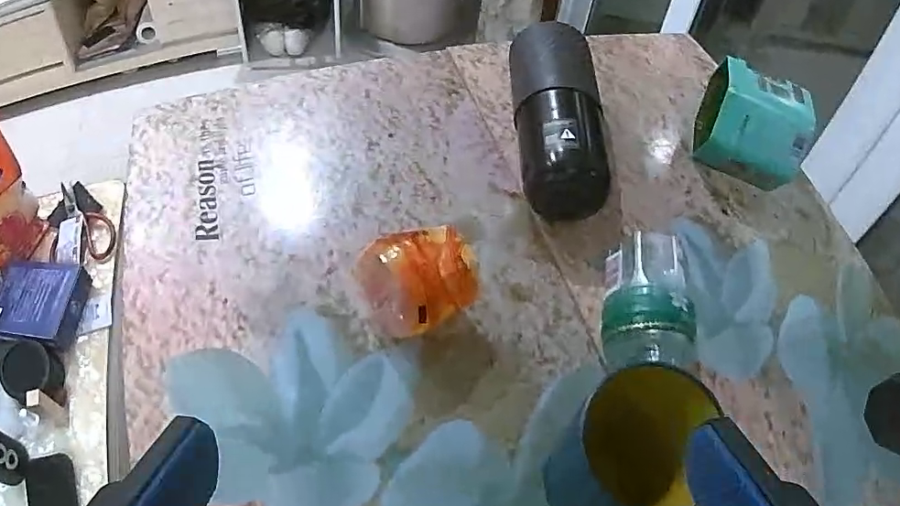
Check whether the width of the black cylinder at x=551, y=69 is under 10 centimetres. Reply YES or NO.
YES

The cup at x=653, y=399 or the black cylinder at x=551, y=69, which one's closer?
The cup is nearer.

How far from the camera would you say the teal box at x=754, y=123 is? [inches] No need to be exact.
Approximately 17 inches.

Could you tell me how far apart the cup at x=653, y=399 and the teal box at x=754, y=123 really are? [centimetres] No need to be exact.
Straight line: 30 centimetres.

